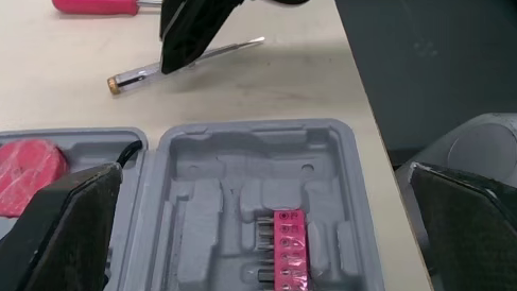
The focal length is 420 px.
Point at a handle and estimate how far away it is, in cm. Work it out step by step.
Pixel: (72, 1)
Opposite edges: (52, 0), (137, 4)
Size in the image = √((137 - 52)² + (4 - 0)²) = 85 px
Physical size ≈ 8.2 cm
Depth = focal length × physical size / size in the image = 420 × 8.2 / 85 = 40.5 cm
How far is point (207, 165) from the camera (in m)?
0.261
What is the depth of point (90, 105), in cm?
31.9
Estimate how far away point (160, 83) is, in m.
0.326
